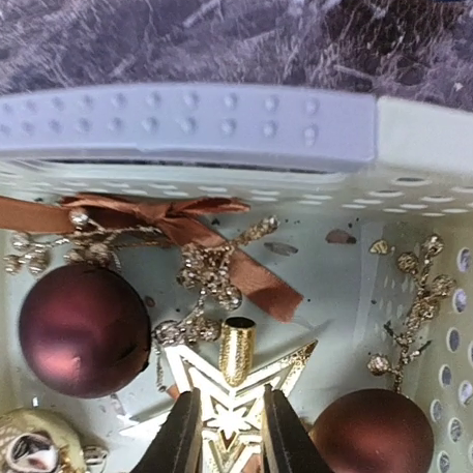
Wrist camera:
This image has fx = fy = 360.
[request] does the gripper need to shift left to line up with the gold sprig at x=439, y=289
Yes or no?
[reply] no
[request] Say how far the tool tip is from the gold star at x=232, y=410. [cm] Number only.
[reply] 4.6
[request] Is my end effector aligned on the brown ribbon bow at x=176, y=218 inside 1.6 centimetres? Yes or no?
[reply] no
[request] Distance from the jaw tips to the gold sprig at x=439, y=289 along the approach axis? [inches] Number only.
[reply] 1.3
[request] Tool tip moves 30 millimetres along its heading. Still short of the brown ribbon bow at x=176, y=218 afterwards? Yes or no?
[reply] yes
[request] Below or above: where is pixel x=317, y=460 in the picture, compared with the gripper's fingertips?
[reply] below
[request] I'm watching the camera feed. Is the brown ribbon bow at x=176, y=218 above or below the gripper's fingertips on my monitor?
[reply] above
